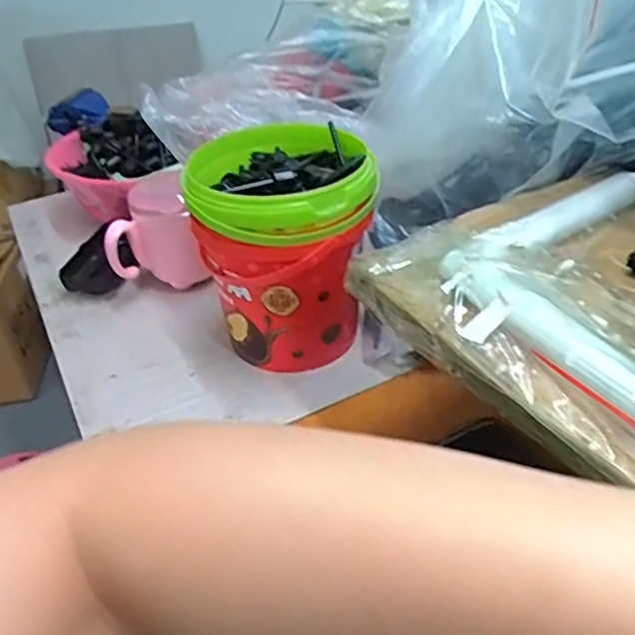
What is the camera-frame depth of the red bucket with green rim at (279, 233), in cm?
48.7
